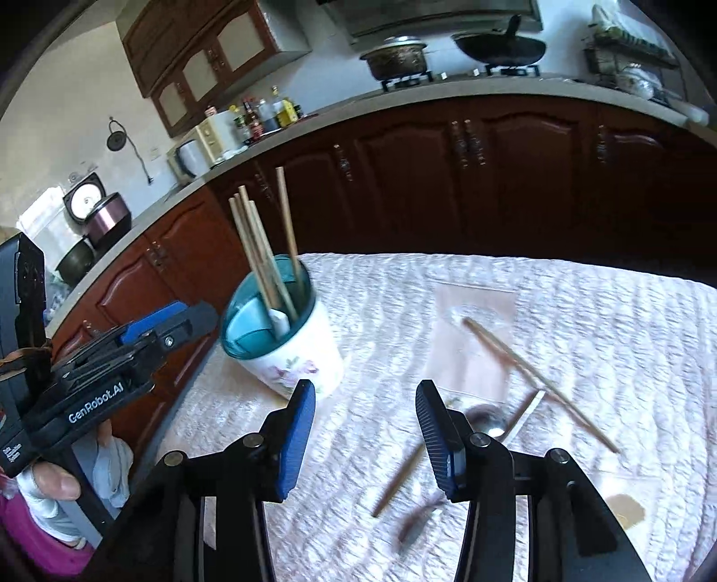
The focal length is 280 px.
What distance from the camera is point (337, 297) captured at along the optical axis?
0.409 meters

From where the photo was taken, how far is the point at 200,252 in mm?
1178

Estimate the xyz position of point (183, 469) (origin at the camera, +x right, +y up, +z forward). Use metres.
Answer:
(-0.052, -0.044, 0.060)

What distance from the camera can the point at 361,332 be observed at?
14.79 inches

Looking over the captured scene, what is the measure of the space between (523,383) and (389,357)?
16.2 cm

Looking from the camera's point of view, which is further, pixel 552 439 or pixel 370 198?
pixel 370 198

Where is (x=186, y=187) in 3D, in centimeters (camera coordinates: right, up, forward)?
(-84.2, 63.6, 103.9)

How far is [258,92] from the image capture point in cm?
115.9

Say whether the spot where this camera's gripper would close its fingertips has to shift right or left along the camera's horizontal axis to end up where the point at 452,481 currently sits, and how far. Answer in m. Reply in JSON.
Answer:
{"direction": "right", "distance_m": 0.025}

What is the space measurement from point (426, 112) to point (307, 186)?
0.539 metres

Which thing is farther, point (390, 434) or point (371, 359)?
point (371, 359)

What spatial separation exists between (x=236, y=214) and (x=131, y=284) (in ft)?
3.340

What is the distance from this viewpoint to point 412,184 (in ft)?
2.715

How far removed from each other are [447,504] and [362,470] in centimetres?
9.1

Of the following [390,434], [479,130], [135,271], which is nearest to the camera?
[390,434]

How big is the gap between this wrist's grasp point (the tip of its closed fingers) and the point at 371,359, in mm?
216

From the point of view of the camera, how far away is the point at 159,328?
0.130 m

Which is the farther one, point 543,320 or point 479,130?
point 479,130

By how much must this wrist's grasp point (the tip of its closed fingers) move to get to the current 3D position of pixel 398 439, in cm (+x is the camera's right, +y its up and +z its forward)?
(3.6, -8.6, 13.1)

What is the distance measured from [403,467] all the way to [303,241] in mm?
1134

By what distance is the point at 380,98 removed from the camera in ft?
2.033

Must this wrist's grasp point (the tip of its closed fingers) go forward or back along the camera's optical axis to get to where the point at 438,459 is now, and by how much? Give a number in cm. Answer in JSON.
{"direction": "back", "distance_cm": 5.0}

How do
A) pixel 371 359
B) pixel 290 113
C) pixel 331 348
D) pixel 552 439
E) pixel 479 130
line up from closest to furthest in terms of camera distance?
pixel 552 439 < pixel 331 348 < pixel 371 359 < pixel 479 130 < pixel 290 113

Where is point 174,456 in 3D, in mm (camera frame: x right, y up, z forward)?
(-58, -43, 64)

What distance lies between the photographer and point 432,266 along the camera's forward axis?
1.151ft

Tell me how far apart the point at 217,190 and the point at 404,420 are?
1370 mm

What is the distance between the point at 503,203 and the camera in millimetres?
740
